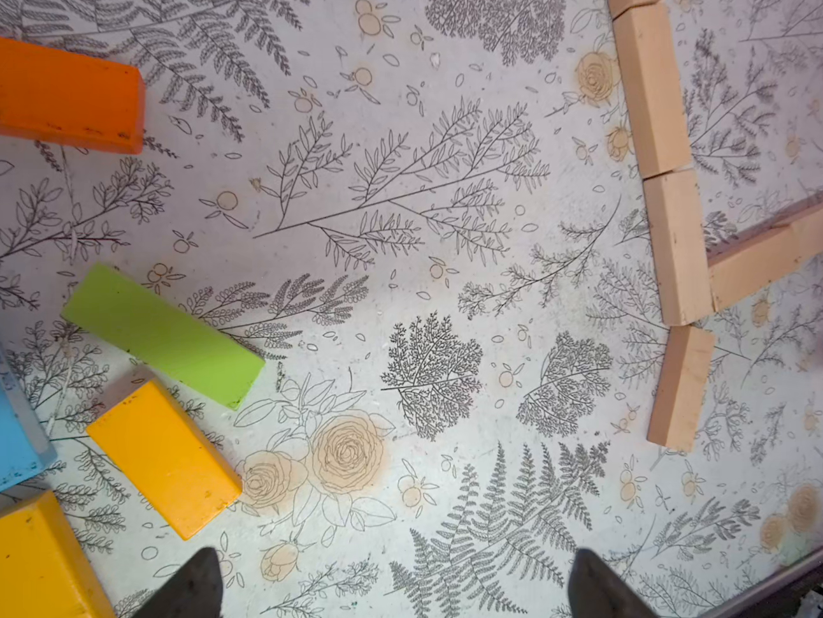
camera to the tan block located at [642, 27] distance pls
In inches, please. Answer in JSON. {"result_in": 9.9}
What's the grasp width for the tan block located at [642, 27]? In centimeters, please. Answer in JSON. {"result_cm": 3.4}
